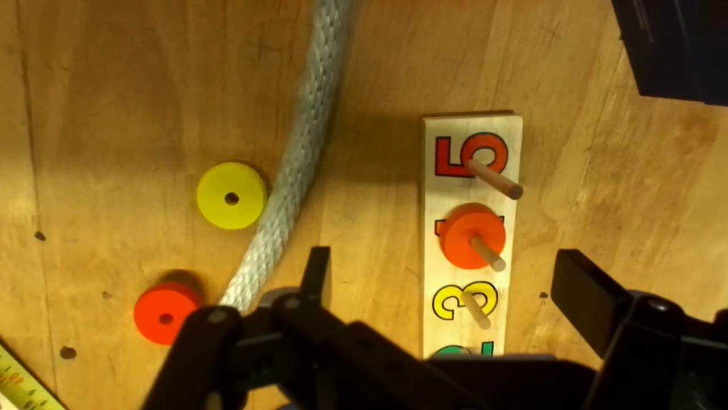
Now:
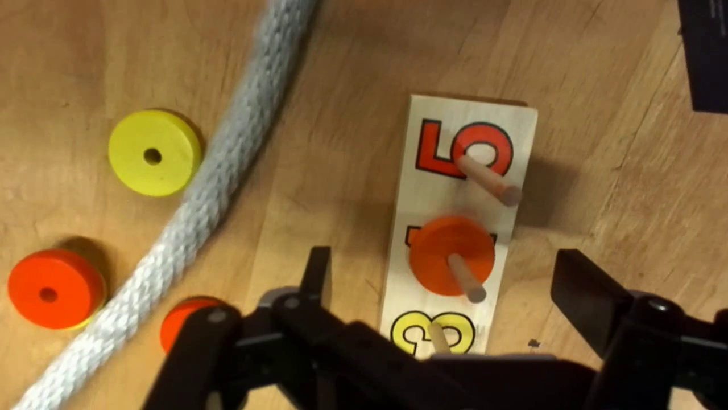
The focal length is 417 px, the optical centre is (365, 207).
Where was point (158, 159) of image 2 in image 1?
[236, 200]
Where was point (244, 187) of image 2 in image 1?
[303, 210]
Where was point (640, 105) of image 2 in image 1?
[599, 97]
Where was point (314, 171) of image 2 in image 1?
[355, 188]
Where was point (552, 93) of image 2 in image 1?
[531, 99]
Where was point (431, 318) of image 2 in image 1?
[462, 288]
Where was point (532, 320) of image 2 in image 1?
[540, 277]
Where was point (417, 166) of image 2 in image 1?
[436, 173]
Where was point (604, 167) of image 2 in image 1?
[578, 149]
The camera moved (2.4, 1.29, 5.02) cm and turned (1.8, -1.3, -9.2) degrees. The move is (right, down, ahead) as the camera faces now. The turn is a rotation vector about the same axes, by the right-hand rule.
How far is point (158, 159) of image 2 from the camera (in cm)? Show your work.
Match in image 1: (236, 200)
Lens distortion: small
With the camera's turn undone = (236, 200) rotated by (-1.8, 1.3, 9.2) degrees = (248, 193)
Disparity in x = 248 - 158 = 90 px
Pixels from centre = 248 - 365 = -117 px
Depth = (focal length * move right - pixels from centre * move ahead) / disparity = (417 * 2.4 - (-117) * 5.02) / 90 = (1000.8 - (-587.34)) / 90 = 1588.14 / 90 = 17.6 cm
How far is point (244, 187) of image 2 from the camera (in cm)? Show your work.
Match in image 1: (303, 210)
Lens distortion: small
With the camera's turn undone = (303, 210) rotated by (-1.8, 1.3, 9.2) degrees = (312, 214)
Disparity in x = 312 - 244 = 68 px
Pixels from centre = 312 - 365 = -53 px
Depth = (focal length * move right - pixels from centre * move ahead) / disparity = (417 * 2.4 - (-53) * 5.02) / 68 = (1000.8 - (-266.06)) / 68 = 1266.86 / 68 = 18.6 cm
